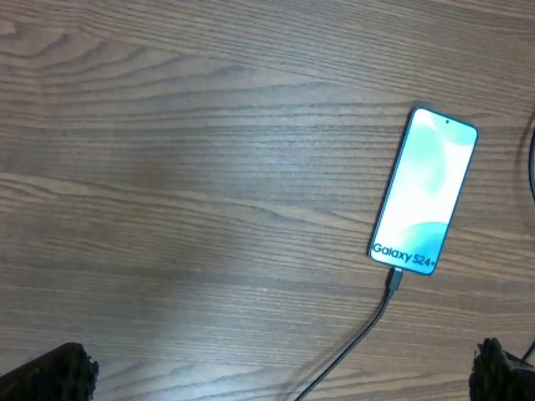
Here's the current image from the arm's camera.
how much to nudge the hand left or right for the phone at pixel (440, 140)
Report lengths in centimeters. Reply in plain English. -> Laterally, the phone at pixel (440, 140) lies away from the gripper tips by 15.1cm to the right.
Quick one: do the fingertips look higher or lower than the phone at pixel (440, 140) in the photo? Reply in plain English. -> In the photo, the fingertips appear lower than the phone at pixel (440, 140).
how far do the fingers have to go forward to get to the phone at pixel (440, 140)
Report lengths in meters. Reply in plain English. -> Looking down the gripper's axis, the fingertips are behind the phone at pixel (440, 140) by 0.324m.
